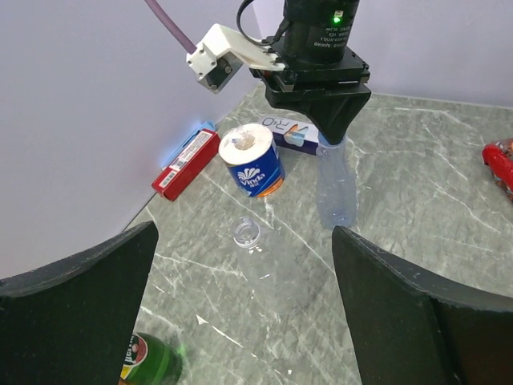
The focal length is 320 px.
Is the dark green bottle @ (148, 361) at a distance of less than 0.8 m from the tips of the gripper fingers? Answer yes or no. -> Yes.
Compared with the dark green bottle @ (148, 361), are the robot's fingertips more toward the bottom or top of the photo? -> Top.
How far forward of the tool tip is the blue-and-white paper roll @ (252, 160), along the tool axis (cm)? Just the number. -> 31.5
